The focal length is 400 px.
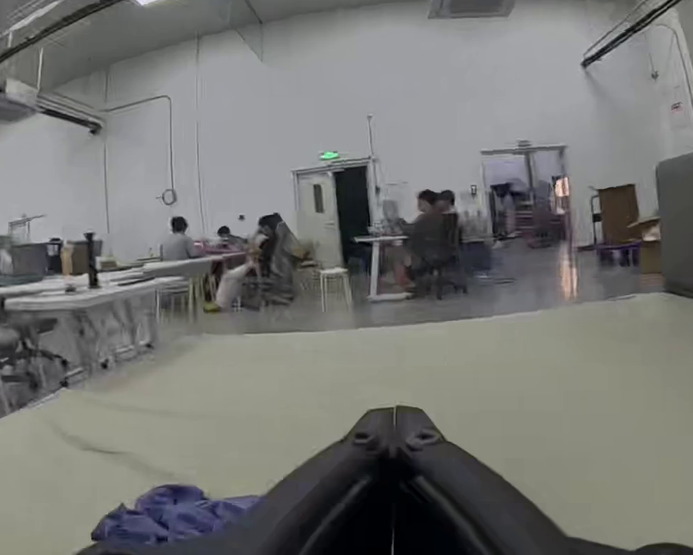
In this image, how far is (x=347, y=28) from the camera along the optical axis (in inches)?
267.06

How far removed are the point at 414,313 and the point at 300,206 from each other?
4.16 metres

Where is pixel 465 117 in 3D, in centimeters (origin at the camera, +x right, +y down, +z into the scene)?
(216.3, -293.5, 673.6)

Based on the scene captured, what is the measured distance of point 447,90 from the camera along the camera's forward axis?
670.9cm

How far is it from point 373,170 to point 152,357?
20.684 feet

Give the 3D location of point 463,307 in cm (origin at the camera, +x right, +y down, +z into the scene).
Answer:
(117.5, 31.5, 392.0)

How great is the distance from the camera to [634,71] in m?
5.95

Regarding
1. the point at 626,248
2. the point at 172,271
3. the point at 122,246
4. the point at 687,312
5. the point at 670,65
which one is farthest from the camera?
the point at 122,246

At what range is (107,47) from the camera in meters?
6.63

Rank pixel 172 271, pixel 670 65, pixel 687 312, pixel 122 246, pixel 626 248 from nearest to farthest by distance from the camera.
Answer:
pixel 687 312 → pixel 172 271 → pixel 626 248 → pixel 670 65 → pixel 122 246

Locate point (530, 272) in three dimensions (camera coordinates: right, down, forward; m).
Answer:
(2.646, -0.038, 5.374)

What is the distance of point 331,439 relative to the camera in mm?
670

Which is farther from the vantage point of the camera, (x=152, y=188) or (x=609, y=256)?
(x=152, y=188)

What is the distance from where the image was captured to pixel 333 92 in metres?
6.99

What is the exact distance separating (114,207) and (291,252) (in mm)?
5073

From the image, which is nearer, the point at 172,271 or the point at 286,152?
the point at 172,271

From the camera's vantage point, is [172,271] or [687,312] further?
[172,271]

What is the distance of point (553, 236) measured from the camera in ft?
22.46

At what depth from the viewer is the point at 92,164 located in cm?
772.4

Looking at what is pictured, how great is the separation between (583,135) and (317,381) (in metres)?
7.70

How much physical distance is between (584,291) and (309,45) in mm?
6557

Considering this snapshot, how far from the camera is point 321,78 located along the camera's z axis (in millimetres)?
6981

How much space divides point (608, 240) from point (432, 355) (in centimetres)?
516.2
